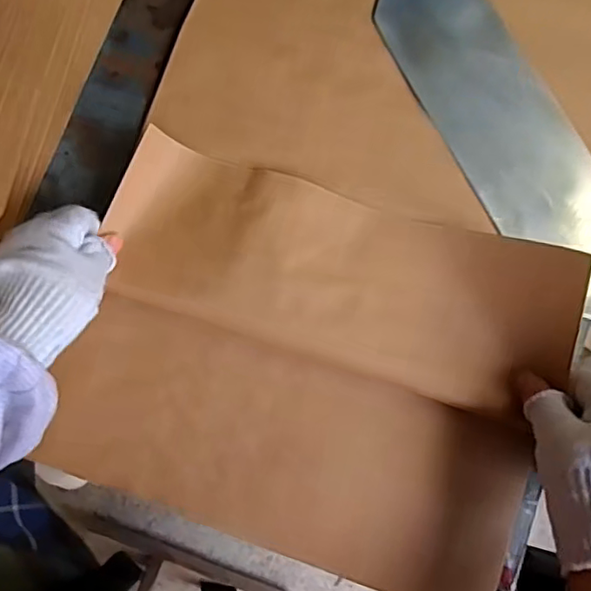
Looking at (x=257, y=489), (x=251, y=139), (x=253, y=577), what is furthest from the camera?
(x=253, y=577)

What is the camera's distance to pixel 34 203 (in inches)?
17.07

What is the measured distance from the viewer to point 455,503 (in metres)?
0.421

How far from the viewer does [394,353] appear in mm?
423

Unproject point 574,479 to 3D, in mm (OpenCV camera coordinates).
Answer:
(167, 114, 358)

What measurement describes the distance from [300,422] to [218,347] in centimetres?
8.2

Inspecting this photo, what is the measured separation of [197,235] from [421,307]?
0.571 ft

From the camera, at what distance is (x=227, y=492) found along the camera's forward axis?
0.407 meters

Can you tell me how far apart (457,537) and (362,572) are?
0.241 feet

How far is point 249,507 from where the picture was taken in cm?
40.9

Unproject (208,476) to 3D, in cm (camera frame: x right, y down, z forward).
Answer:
(-6.6, 13.5, 40.7)

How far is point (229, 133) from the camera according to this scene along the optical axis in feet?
1.479

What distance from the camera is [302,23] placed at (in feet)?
1.572

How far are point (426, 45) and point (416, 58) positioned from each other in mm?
13

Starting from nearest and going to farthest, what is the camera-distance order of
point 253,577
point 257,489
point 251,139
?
1. point 257,489
2. point 251,139
3. point 253,577

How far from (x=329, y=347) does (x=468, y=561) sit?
0.184 m

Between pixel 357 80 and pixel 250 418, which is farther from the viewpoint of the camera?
pixel 357 80

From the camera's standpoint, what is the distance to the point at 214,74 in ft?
1.516

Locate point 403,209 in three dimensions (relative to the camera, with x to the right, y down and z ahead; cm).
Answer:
(8.0, -6.3, 44.9)

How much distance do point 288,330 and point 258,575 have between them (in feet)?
1.860

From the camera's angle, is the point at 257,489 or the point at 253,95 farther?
the point at 253,95

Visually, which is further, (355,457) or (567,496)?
(355,457)

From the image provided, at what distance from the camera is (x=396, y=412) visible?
41.8 centimetres
